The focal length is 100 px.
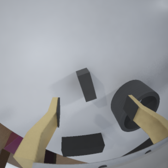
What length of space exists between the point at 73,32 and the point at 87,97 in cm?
9.7

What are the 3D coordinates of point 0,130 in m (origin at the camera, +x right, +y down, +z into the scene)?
(-1.645, 0.998, 1.378)

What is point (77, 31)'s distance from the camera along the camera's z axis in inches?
5.09

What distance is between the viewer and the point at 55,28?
0.121m

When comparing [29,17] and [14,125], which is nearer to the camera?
[29,17]

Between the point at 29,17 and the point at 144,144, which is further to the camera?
the point at 144,144

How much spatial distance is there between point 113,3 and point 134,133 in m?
0.338

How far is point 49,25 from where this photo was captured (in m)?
0.118

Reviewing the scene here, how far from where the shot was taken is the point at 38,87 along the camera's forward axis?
0.155 meters

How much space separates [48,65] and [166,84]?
0.287 m

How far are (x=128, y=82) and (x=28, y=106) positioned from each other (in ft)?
0.632

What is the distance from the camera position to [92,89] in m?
0.147

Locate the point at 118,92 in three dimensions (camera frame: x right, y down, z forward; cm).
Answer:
(6.4, 1.6, 17.6)

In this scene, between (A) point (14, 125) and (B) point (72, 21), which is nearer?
(B) point (72, 21)

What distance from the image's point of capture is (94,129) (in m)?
0.223

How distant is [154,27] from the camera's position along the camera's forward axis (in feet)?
0.469

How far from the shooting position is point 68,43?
135 mm

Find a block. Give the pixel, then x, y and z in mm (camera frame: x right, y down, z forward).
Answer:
(86, 84), at (4, 1, 142)
